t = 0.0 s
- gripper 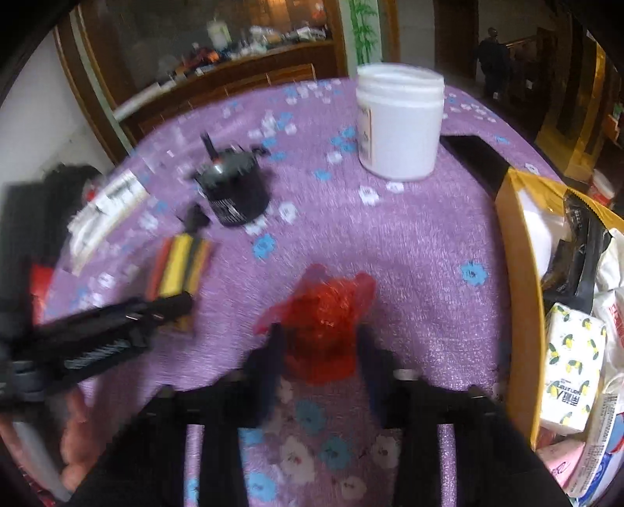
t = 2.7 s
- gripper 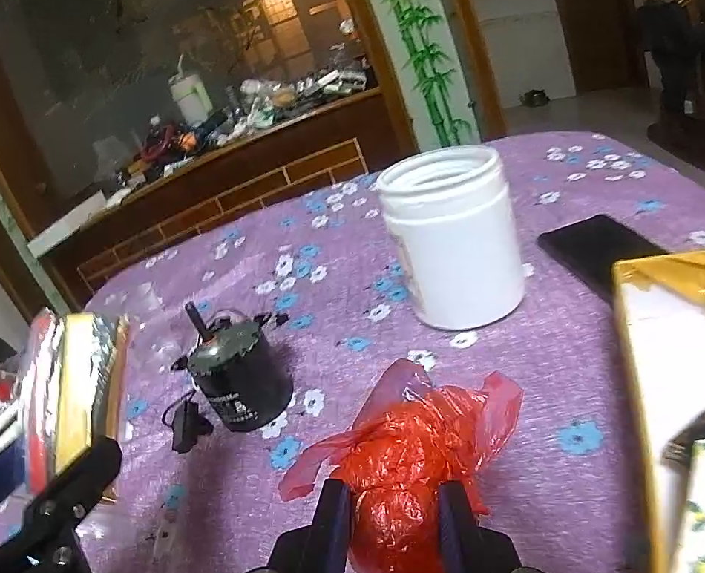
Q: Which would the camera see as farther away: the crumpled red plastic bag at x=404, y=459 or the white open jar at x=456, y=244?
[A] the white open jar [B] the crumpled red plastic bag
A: A
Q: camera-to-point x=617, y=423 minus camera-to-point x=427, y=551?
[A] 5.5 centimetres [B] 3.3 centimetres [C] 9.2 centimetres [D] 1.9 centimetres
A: C
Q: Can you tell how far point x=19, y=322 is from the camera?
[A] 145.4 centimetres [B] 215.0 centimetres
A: A
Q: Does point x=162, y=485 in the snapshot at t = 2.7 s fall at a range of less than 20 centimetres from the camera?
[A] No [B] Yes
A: A
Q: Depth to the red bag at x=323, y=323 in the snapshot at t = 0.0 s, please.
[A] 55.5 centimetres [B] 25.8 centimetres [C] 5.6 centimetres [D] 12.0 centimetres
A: D
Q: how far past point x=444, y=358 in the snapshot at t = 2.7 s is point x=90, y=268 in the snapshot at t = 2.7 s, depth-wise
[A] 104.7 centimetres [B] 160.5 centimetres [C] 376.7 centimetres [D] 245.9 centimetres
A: A
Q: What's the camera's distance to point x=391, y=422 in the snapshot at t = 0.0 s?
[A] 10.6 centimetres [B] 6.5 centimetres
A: B
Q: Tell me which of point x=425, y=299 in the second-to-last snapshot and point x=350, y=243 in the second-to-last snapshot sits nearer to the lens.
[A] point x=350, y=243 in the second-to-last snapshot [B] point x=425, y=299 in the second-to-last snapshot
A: B
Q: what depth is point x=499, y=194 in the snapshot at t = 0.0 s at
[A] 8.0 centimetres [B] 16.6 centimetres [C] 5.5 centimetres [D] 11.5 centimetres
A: B
